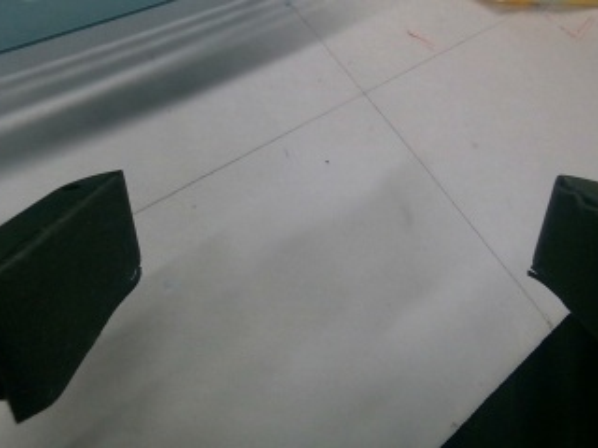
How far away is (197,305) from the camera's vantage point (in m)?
0.12

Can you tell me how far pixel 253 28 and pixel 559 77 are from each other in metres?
0.14

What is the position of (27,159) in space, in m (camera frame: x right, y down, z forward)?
(-0.084, -0.020, 0.126)

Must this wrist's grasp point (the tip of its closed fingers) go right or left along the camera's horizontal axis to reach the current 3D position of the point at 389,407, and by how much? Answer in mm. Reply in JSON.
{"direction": "right", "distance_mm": 19}

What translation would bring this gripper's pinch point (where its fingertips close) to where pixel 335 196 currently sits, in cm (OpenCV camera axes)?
(0.5, -0.5, 3.2)

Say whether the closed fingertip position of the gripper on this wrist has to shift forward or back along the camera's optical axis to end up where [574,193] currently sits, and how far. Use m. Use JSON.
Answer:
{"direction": "back", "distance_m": 0.035}

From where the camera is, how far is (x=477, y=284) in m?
0.14

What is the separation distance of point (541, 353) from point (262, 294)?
9.4 cm

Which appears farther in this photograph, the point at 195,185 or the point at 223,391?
the point at 195,185

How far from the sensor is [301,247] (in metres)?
0.13

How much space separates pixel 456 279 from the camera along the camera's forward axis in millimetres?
137

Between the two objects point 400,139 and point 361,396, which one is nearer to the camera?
point 361,396

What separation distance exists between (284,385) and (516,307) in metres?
0.08

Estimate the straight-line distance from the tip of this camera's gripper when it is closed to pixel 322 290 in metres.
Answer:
0.03

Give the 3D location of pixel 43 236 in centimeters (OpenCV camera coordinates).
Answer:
(-3.8, 0.2, 6.1)

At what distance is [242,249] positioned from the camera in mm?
128

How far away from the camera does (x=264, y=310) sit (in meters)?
0.12

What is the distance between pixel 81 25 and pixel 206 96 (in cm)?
4.9

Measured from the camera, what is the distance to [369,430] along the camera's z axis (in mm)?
115

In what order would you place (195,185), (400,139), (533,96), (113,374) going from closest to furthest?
1. (113,374)
2. (195,185)
3. (400,139)
4. (533,96)

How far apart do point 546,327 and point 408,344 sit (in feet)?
0.17

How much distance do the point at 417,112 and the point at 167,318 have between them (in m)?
0.12

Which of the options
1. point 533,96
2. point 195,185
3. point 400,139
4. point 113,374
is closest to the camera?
point 113,374

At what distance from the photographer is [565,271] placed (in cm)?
7.6

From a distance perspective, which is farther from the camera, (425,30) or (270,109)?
(425,30)

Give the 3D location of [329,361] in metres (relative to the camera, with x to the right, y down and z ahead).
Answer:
(0.009, 0.041, 0.120)

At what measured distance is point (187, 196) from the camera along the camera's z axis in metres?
0.13
